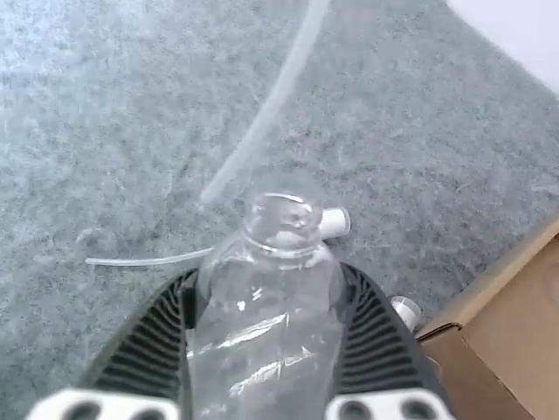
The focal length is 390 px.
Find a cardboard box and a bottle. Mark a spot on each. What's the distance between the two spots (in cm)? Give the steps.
Cardboard box: at (493, 341), depth ~ 25.0 cm
Bottle: at (272, 290), depth ~ 12.2 cm
Offset across the image ~ 14.6 cm
Depth offset = 25.0 - 12.2 = 12.8 cm
Distance = sqrt(offset across the image**2 + depth offset**2) = sqrt(14.6**2 + 12.8**2) = 19.4 cm
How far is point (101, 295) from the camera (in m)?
0.204
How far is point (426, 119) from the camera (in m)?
0.322
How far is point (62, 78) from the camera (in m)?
0.266
